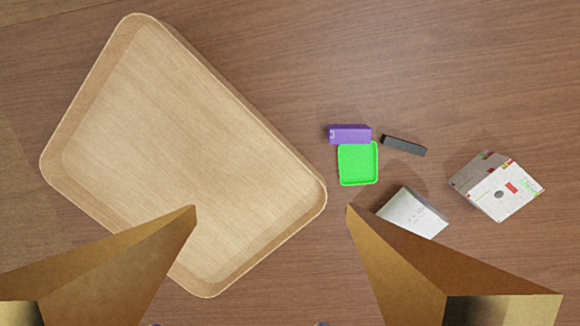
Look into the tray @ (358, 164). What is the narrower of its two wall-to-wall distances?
Approximately 53mm.
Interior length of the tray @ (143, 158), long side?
Approximately 374mm.
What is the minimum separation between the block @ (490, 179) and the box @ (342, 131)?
Approximately 148mm.
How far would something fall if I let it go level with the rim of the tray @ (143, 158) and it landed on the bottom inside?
Approximately 33mm.
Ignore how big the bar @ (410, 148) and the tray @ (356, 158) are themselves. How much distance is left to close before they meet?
Approximately 6mm.
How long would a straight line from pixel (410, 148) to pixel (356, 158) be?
Approximately 75mm.
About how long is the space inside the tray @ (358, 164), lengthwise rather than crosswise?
Approximately 65mm.
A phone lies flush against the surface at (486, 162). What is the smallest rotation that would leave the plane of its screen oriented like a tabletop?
Approximately 90°.
